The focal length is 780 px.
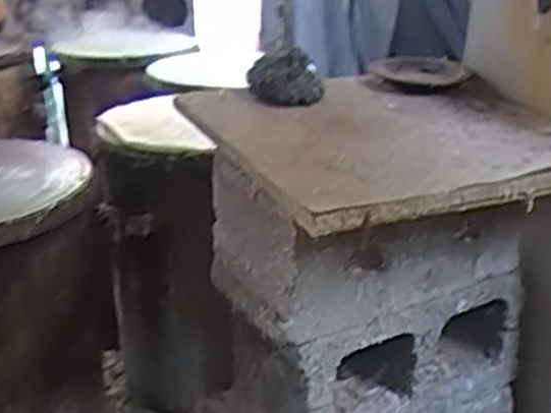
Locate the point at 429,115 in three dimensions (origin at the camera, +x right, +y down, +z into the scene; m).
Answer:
(0.206, -0.122, 1.043)

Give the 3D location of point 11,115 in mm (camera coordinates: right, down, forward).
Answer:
(-710, -245, 2127)

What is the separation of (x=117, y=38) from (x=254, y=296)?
1.53m

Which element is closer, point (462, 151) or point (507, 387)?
point (462, 151)

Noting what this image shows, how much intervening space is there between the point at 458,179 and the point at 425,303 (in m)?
0.23

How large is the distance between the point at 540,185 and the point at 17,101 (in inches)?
61.24

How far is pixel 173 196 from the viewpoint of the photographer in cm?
127.9

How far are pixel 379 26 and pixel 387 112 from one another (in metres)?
1.94

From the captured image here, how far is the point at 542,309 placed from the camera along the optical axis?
3.530 feet

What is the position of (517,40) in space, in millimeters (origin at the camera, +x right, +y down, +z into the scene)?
(335, -230, 1071)

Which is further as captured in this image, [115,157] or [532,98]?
[115,157]

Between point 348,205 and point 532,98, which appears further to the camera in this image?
point 532,98

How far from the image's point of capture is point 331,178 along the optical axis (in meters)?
0.83

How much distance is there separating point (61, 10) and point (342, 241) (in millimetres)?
1777

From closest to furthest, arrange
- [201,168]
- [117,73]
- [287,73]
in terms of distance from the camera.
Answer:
[287,73] → [201,168] → [117,73]

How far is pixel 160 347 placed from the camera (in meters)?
1.60

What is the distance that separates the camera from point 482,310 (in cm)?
111.5

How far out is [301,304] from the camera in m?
0.88

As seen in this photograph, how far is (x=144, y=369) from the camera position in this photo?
166.0 centimetres

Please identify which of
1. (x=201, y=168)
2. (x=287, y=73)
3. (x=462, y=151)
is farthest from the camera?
(x=201, y=168)

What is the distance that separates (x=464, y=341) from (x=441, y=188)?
0.41 metres

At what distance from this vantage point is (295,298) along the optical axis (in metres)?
0.88

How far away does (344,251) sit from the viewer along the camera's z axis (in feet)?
2.92
